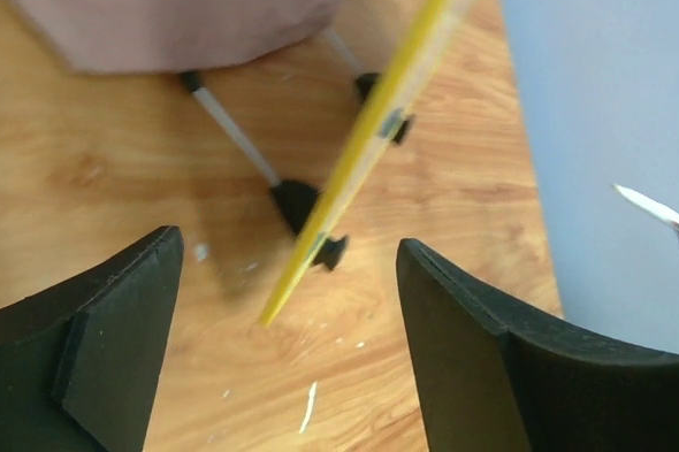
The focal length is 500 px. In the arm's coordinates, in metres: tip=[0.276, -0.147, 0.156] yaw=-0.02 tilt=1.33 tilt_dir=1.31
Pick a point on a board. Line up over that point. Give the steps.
Board: at (364, 144)
Spot straight below the gripper: (87, 288)
Gap right in the image ≈ 0.018 m
Gap up in the image ≈ 0.034 m
Image right, in the arm's axes = (cos(yaw), sin(yaw)) = (cos(-0.02), sin(-0.02)) = (1.000, -0.020)
Image up, in the arm's axes = (-sin(yaw), cos(yaw)) = (0.020, 1.000)
Move = gap right × image right + gap up × image up = 0.018 × (1.000, -0.020) + 0.034 × (0.020, 1.000) = (0.019, 0.034) m
Target = tip + move = (0.276, -0.147) + (0.019, 0.034) = (0.295, -0.113) m
Distance to move = √(0.019² + 0.034²) = 0.039 m
Lined up to begin with (within 0.02 m)? 0.039 ≥ 0.02, so no
